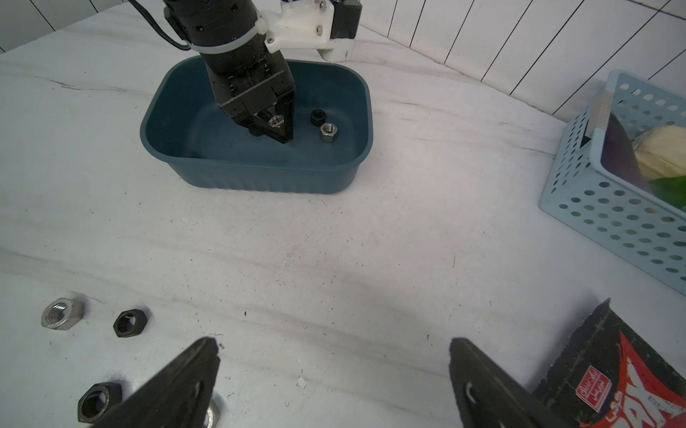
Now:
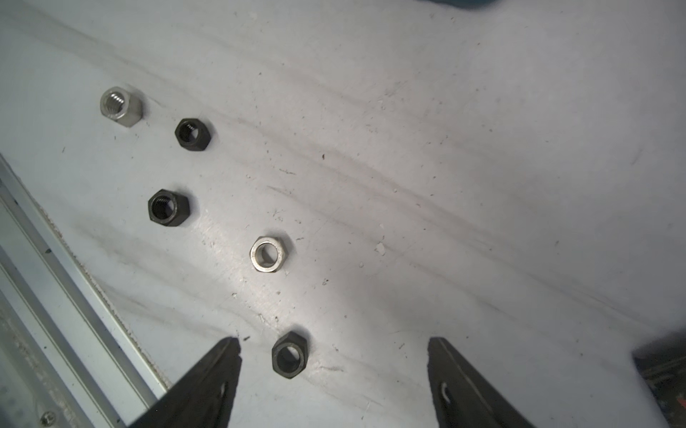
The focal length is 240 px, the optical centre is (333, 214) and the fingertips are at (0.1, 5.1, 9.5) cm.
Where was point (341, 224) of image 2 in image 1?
[265, 369]
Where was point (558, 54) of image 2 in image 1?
[389, 210]
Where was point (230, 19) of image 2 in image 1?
[167, 225]
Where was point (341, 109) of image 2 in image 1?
[256, 273]
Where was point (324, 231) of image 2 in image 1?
[252, 380]
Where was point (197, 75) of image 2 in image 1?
[137, 271]
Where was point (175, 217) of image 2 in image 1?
[107, 409]
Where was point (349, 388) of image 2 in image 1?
out of view
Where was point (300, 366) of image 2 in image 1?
out of view
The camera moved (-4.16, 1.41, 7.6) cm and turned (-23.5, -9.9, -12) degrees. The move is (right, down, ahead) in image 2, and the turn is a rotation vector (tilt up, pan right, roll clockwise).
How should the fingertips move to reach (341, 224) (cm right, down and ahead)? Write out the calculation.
In image 1: (265, 369)
Lens distortion: small
Corrected for the turn = (265, 369) rotated by (23.5, 9.9, 12) degrees = (299, 241)
Disparity in x = 299 - 341 = -42 px
Pixels from centre = 299 - 333 = -34 px
Depth = (focal length * move right - pixels from centre * move ahead) / disparity = (240 * (-4.16) - (-34) * 7.6) / (-42) = (-998.4 - (-258.4)) / (-42) = -740 / (-42) = 17.6 cm
Right of the camera = (x - centre x) * depth / focal length = (341 - 333) * 17.6 / 240 = 0.6 cm
Down from the camera = (y - centre y) * depth / focal length = (224 - 214) * 17.6 / 240 = 0.7 cm
From the fingertips = (right, down, depth) - fingertips = (0.6, 0.7, 17.6) - (0.1, 5.1, 9.5) = (0.5, -4.4, 8.1) cm
If I closed now, would that point be between the fingertips? no
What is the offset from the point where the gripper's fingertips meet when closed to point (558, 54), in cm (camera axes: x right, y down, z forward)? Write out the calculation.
In image 1: (389, 210)
Lens distortion: small
Corrected for the turn = (389, 210) rotated by (23.5, 9.9, 12) degrees = (454, 121)
Disparity in x = 454 - 558 = -104 px
Pixels from centre = 454 - 333 = 121 px
Depth = (focal length * move right - pixels from centre * move ahead) / disparity = (240 * (-4.16) - 121 * 7.6) / (-104) = (-998.4 - 919.6) / (-104) = -1918 / (-104) = 18.4 cm
Right of the camera ≈ 17.3 cm
Down from the camera ≈ -11.5 cm
From the fingertips = (right, down, depth) - fingertips = (17.3, -11.5, 18.4) - (0.1, 5.1, 9.5) = (17.2, -16.6, 8.9) cm
If I closed now, would that point be between the fingertips? no
